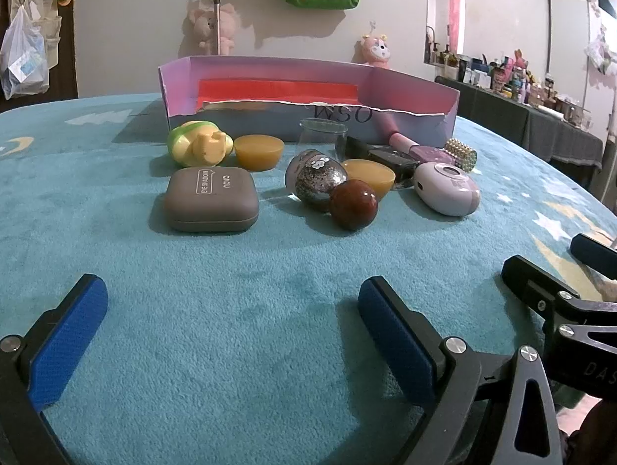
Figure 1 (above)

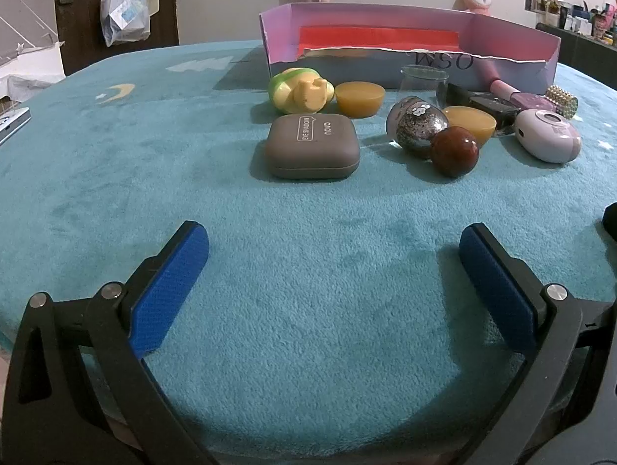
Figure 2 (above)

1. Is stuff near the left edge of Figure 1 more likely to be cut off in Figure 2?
no
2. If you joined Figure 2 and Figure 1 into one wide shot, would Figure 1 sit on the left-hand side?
no
